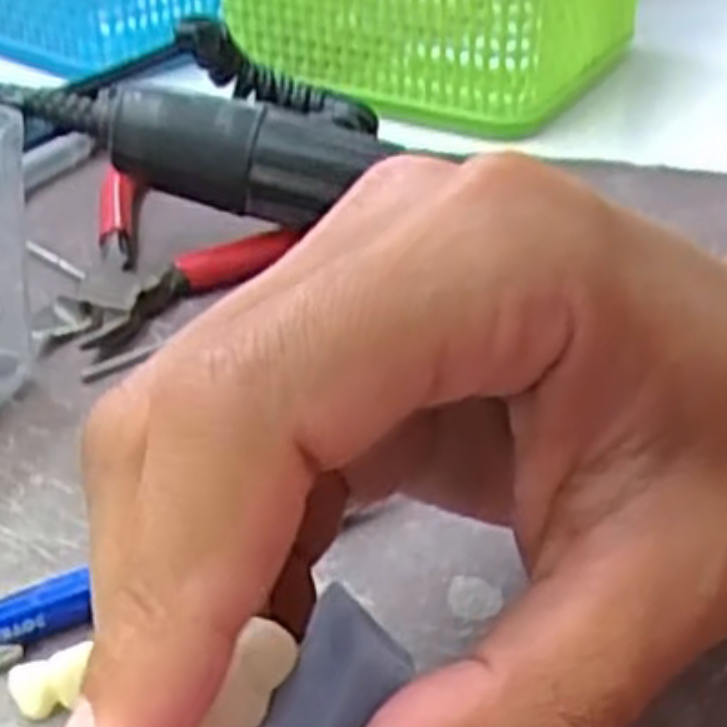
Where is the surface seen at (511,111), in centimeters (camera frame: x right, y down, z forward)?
(5.1, -8.6, 41.7)

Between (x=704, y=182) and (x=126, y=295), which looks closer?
(x=126, y=295)

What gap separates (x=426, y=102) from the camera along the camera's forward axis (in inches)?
16.70

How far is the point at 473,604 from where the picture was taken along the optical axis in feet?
0.730

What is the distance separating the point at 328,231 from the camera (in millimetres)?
164

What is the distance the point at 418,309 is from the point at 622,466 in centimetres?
3.7

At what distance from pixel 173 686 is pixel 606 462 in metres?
0.062

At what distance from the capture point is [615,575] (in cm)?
14.6

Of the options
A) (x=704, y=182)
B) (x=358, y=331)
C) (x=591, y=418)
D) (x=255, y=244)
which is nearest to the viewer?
(x=358, y=331)

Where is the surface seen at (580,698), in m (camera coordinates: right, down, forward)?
(0.025, 0.039, 0.137)

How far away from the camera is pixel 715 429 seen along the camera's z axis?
0.508 ft

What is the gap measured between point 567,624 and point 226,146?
20.1 cm

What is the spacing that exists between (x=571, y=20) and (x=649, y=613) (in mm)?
326

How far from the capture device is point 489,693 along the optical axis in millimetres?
134

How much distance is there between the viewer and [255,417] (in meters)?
0.123

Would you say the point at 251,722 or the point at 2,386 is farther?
the point at 2,386

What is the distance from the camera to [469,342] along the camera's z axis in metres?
0.138

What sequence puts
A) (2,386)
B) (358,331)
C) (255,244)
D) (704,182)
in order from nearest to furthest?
(358,331), (2,386), (255,244), (704,182)

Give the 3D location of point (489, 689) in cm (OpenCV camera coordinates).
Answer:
(1.4, 3.7, 13.5)

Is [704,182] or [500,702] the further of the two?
[704,182]

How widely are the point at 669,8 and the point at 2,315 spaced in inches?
14.95

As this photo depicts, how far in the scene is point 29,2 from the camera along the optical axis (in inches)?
18.07

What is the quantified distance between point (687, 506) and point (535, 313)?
35 mm
